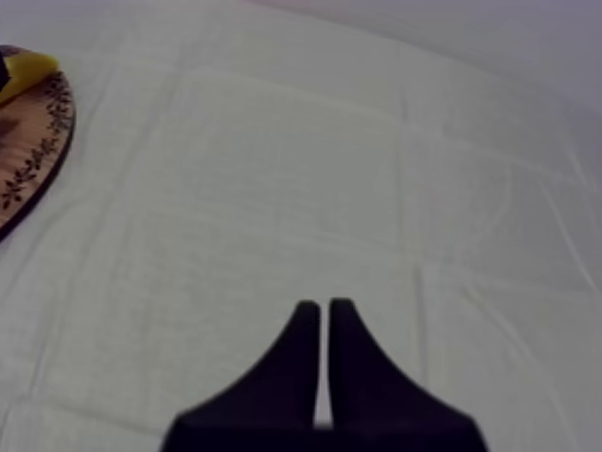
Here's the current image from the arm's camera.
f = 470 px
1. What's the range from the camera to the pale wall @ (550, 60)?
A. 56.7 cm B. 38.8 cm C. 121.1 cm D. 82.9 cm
A. 56.7 cm
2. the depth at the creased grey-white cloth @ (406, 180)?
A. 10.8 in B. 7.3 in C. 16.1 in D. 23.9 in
C. 16.1 in
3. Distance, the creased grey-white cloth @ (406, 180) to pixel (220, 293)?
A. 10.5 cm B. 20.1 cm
B. 20.1 cm
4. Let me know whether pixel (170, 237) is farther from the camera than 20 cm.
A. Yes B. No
A. Yes
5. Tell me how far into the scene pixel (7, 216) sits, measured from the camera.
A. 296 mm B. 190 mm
A. 296 mm
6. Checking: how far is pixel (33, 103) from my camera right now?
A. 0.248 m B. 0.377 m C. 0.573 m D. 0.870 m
B. 0.377 m
